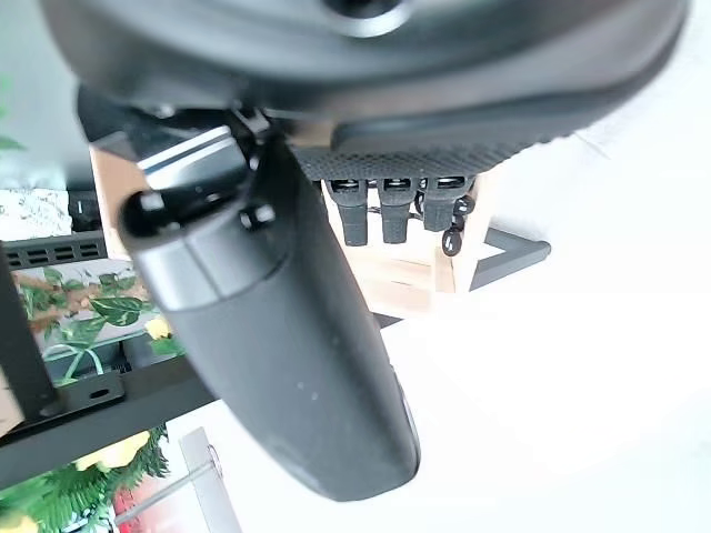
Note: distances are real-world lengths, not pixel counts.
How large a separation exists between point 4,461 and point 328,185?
22.2 cm

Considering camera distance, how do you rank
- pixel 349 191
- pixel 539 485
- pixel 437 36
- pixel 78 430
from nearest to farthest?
1. pixel 437 36
2. pixel 349 191
3. pixel 78 430
4. pixel 539 485

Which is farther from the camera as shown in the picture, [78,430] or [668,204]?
[668,204]

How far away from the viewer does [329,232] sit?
0.230ft

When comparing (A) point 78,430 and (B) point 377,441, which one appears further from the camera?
(A) point 78,430

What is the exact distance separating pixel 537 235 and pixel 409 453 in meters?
0.590

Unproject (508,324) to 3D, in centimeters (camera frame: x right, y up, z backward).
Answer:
(31.2, -9.6, -66.8)

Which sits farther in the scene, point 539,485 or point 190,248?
point 539,485

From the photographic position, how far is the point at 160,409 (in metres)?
0.244

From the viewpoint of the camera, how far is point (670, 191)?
45.1cm

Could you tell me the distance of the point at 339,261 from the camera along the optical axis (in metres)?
0.072

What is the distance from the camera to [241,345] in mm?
63

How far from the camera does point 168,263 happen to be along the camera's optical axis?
0.173ft

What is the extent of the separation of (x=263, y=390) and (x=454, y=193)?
103 millimetres

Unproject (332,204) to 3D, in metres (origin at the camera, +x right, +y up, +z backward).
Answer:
(-0.010, 0.036, -0.168)

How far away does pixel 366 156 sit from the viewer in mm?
74

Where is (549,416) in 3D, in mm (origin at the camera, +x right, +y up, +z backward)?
(382, -272, -647)

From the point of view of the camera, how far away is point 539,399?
655 mm

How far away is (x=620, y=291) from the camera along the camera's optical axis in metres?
0.518

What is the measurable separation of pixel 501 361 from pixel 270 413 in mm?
721

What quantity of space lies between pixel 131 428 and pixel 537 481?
78.7 cm

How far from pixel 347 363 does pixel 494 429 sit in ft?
2.671

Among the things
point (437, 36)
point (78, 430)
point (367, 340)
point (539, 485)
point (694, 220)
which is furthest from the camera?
point (539, 485)
